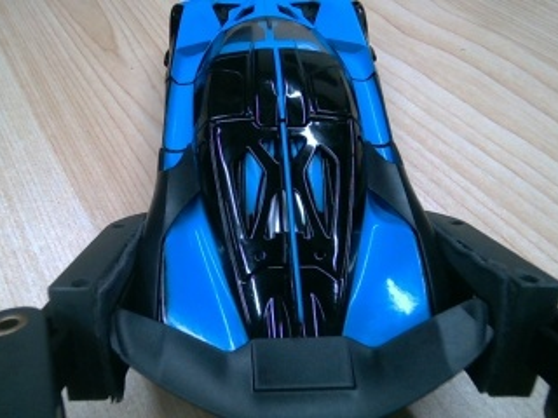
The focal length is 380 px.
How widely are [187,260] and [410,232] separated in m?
0.045

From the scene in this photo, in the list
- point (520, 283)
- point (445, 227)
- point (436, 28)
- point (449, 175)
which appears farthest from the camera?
point (436, 28)

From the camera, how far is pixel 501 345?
0.219ft

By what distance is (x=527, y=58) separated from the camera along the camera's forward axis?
6.35 inches

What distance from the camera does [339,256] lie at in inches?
2.95

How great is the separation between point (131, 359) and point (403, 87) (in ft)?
0.444

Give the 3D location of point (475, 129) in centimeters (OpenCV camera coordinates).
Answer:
(6.9, -2.8, 14.0)

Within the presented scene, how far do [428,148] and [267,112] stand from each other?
74 millimetres

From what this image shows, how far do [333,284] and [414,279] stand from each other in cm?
1.6

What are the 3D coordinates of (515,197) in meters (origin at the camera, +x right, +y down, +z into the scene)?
(0.075, -0.004, 0.126)

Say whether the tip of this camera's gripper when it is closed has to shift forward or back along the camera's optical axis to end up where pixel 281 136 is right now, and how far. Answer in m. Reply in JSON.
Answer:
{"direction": "back", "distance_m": 0.031}

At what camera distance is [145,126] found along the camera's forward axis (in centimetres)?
13.4

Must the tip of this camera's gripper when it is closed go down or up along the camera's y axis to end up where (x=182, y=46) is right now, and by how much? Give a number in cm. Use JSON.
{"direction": "up", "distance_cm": 5.0}

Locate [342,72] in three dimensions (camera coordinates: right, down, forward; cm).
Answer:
(1.5, -3.4, 9.4)

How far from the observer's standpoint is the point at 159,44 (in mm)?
157

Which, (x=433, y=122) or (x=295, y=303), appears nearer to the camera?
(x=295, y=303)

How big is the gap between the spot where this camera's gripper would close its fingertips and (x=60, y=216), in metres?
0.069

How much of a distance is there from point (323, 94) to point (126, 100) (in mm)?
87

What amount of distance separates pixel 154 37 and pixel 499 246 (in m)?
0.150

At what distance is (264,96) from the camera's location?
8.5 centimetres

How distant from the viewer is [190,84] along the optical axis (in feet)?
0.308

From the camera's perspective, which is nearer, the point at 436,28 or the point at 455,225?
the point at 455,225

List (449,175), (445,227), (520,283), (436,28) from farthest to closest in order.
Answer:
1. (436,28)
2. (449,175)
3. (445,227)
4. (520,283)

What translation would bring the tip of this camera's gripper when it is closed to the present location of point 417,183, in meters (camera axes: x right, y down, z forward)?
(0.045, -0.015, 0.014)

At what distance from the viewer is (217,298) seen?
0.229ft

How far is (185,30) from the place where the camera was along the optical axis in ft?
0.336

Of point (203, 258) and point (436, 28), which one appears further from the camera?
point (436, 28)
